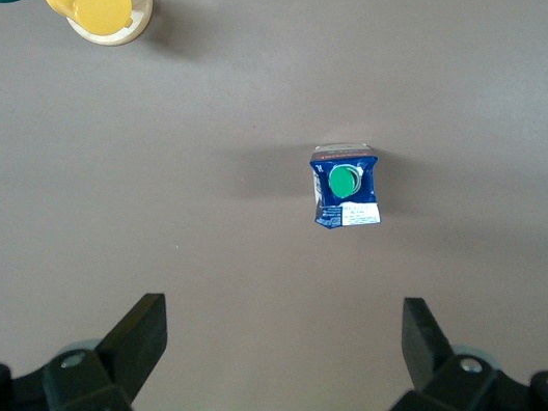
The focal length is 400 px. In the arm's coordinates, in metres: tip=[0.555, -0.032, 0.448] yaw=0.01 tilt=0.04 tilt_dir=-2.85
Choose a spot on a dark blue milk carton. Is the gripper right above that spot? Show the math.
Dark blue milk carton: at (343, 167)
Where the gripper would land: (316, 178)
Error right in the image ≈ 0.033 m
Error up in the image ≈ 0.037 m
Image right, in the arm's axes = (cos(yaw), sin(yaw)) = (cos(0.01), sin(0.01)) = (1.000, 0.010)
Image up, in the arm's axes = (-sin(yaw), cos(yaw)) = (-0.010, 1.000)
Move = error right × image right + error up × image up = 0.033 × (1.000, 0.010) + 0.037 × (-0.010, 1.000) = (0.033, 0.037) m
Target = tip + move = (0.555, -0.032) + (0.033, 0.037) = (0.588, 0.005) m
Length of the move = √(0.033² + 0.037²) = 0.050 m
Lined up (within 0.02 m)? 0.050 ≥ 0.02, so no
